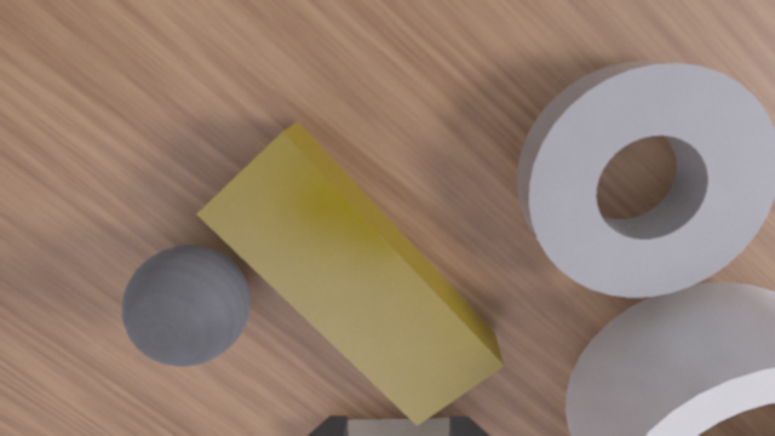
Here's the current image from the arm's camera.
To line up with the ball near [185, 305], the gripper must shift left.
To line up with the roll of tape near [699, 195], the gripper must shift right.
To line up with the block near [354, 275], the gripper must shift left.
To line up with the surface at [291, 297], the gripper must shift left.
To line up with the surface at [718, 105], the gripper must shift right.
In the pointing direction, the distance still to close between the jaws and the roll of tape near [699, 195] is 0.050 metres.
